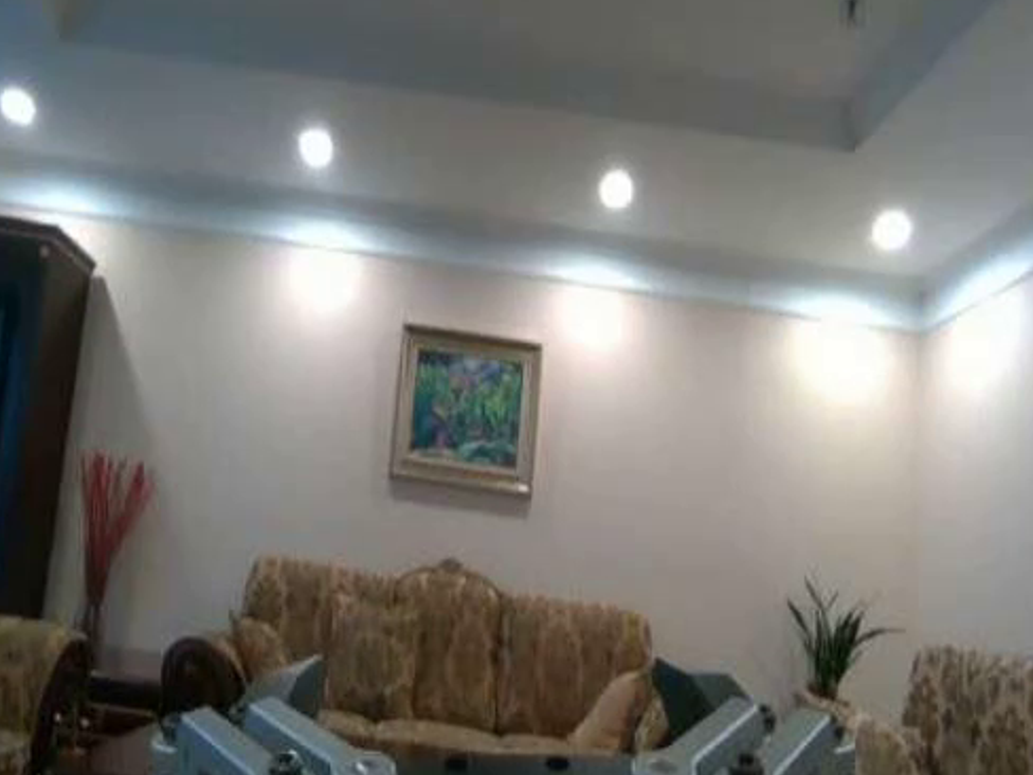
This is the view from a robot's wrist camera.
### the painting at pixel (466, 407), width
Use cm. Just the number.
77.3

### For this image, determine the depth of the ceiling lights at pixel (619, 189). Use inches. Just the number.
137.8

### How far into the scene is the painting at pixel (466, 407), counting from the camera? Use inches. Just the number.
150.6

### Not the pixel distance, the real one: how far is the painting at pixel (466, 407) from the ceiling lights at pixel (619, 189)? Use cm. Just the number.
117.0

